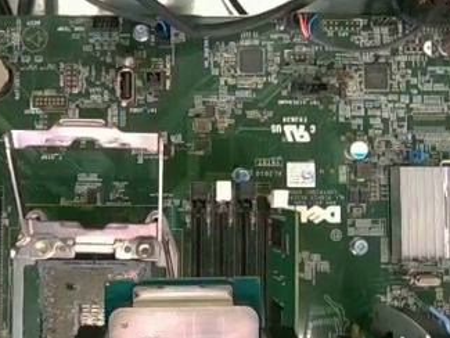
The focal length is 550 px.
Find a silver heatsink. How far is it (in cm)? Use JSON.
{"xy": [445, 207], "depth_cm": 24.0}
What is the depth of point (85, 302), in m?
0.248
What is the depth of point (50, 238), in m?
0.250
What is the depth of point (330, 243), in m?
0.251
